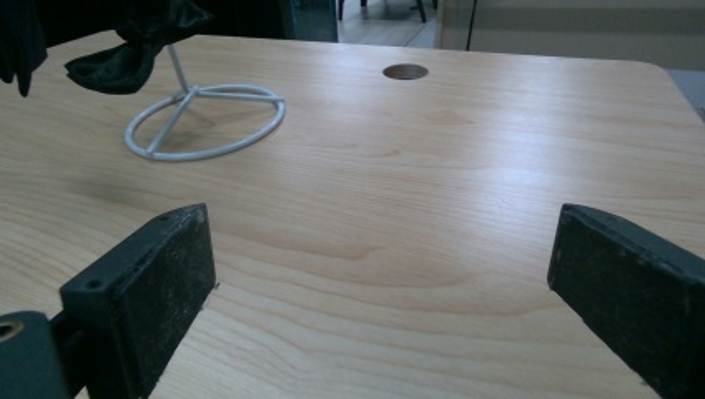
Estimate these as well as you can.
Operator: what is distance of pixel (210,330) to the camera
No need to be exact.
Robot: 0.16 metres
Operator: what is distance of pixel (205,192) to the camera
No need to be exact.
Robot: 0.24 metres
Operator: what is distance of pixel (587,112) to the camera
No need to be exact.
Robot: 0.30 metres
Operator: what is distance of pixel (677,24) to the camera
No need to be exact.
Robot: 1.07 metres
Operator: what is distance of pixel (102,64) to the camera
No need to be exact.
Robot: 0.21 metres
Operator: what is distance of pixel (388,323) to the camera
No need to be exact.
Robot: 0.16 metres
